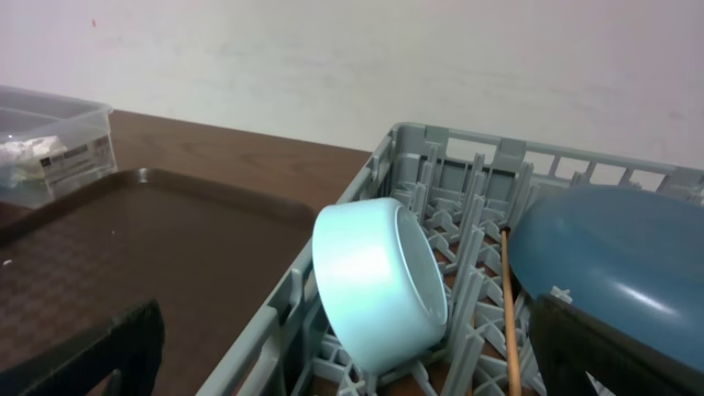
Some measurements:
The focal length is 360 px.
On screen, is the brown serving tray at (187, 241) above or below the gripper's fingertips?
above
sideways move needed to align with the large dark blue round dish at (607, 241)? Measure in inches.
7.3 inches right
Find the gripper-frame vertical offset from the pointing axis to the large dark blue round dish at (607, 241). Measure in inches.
2.5 inches down
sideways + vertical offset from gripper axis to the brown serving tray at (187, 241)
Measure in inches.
6.9 inches left; 5.2 inches down
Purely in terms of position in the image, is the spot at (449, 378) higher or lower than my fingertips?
lower
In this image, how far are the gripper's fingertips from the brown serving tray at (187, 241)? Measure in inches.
13.2 inches
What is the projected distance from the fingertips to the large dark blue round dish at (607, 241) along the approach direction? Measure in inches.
5.8 inches
